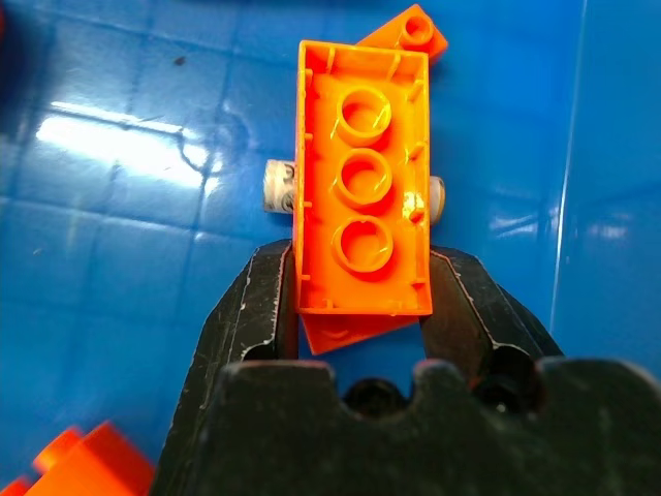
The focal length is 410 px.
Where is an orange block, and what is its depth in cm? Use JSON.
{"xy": [362, 211], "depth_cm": 9.9}
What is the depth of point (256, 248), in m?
0.104
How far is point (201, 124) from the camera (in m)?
0.112
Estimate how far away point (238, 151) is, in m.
0.110
